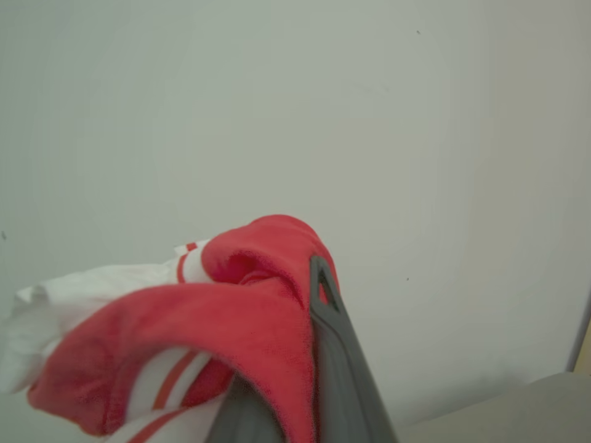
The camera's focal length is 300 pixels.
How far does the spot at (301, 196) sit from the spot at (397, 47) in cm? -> 22.3
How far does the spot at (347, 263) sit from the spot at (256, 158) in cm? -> 18.6
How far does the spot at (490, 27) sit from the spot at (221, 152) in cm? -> 40.9
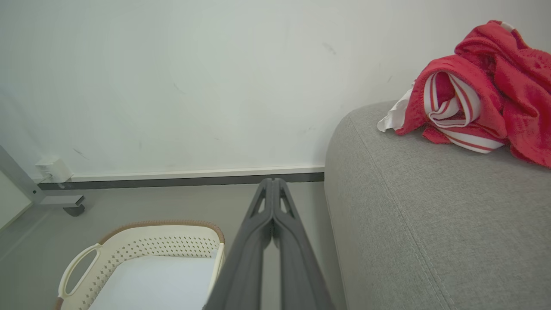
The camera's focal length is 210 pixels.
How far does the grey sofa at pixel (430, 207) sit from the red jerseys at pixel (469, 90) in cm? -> 14.4
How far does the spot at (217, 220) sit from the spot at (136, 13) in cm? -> 58.9
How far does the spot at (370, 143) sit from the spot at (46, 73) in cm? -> 90.5
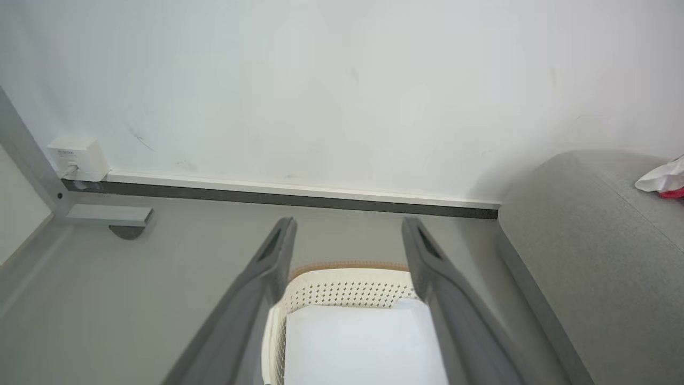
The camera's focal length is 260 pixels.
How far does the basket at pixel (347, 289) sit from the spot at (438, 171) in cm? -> 41.4
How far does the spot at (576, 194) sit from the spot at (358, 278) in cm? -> 44.0
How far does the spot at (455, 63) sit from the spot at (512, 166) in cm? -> 35.2
